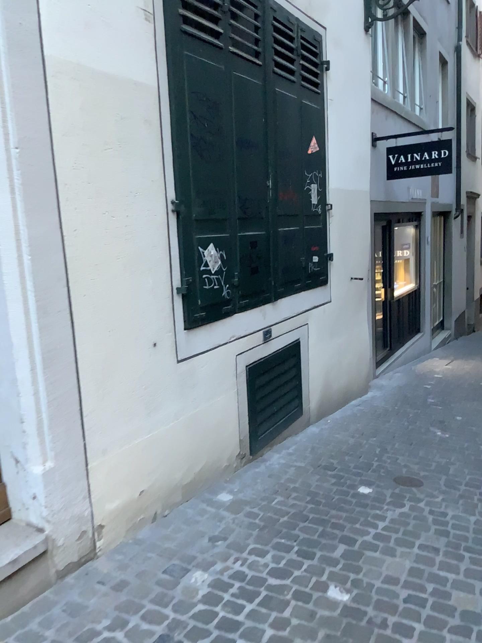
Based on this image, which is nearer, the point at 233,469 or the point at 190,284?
the point at 190,284

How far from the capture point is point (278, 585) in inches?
87.5

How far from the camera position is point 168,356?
2.80 metres

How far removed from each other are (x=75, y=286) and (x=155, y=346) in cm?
61

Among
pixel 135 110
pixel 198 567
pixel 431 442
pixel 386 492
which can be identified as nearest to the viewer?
pixel 198 567

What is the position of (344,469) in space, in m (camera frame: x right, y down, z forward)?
(0.68, 1.02, 3.54)

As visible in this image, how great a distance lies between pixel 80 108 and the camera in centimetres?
220

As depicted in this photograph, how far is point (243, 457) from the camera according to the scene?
3.58 m

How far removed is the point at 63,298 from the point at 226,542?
4.48 ft

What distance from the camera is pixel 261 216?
3.56 m

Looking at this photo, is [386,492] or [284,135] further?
[284,135]

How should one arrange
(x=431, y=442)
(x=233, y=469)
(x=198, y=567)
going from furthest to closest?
1. (x=431, y=442)
2. (x=233, y=469)
3. (x=198, y=567)

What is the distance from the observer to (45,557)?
2133mm

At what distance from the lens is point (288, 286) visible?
3.98 m

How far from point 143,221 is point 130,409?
2.95ft

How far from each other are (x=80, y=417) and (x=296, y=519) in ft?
4.16

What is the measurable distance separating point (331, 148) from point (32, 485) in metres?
3.64

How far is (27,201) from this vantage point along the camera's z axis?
6.63 ft

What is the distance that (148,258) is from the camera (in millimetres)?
2625

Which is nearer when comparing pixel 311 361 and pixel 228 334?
pixel 228 334

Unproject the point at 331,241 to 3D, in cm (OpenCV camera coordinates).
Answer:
(79, -64, 467)

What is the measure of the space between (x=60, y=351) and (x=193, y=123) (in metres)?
1.44

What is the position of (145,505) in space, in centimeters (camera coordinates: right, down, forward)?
(-47, 94, 266)
